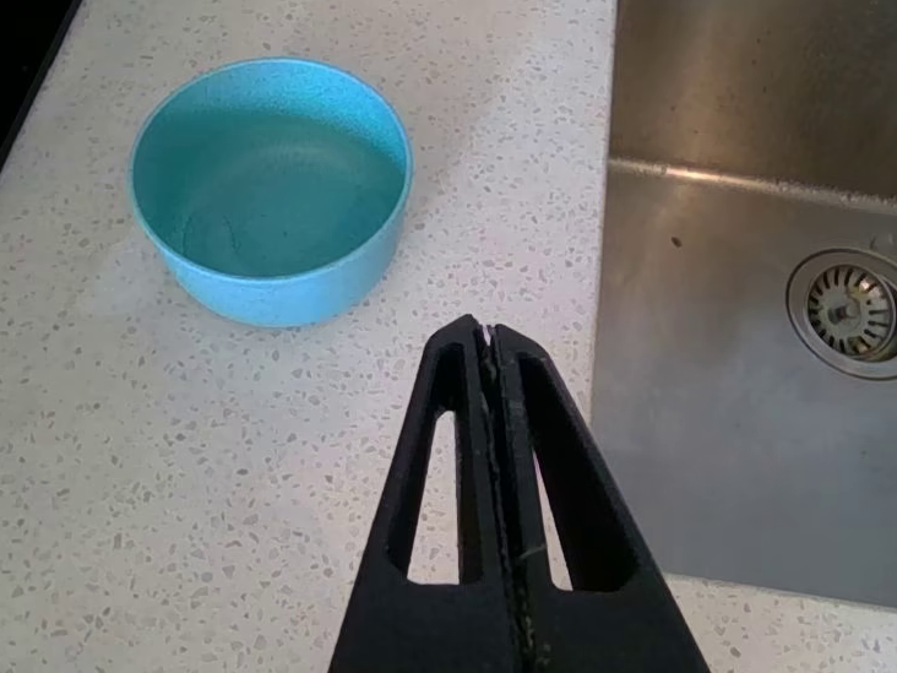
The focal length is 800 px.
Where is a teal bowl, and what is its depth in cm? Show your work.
Location: (275, 157)
Edge pixels: (237, 321), (295, 59)
Size in the image = √((295 - 237)² + (321 - 59)²) = 268 px
True size ≈ 11.1 cm
Distance = focal length · true size / size in the image = 800 · 11.1 / 268 = 33.1 cm
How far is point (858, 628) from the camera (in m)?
0.287
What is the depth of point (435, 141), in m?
0.367
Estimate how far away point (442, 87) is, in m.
0.381
